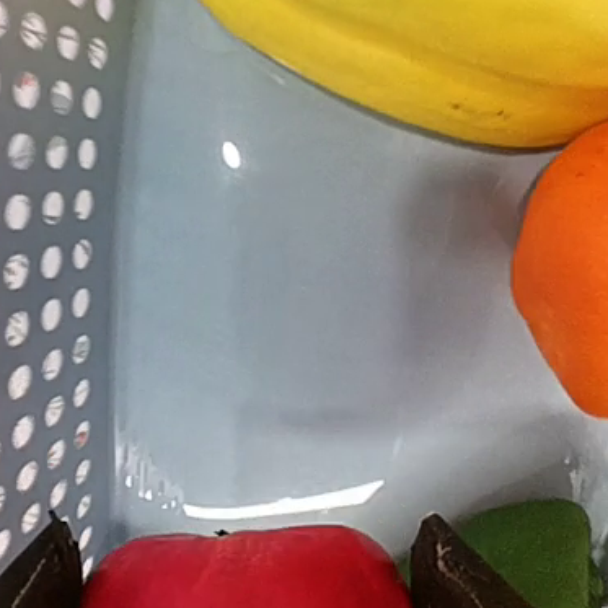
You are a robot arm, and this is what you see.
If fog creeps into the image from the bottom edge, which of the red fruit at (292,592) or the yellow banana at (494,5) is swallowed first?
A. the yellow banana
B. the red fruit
B. the red fruit
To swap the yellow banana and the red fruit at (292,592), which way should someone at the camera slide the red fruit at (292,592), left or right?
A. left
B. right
B. right
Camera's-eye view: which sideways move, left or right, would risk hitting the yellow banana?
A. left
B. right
B. right
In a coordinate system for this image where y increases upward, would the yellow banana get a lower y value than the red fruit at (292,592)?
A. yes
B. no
B. no
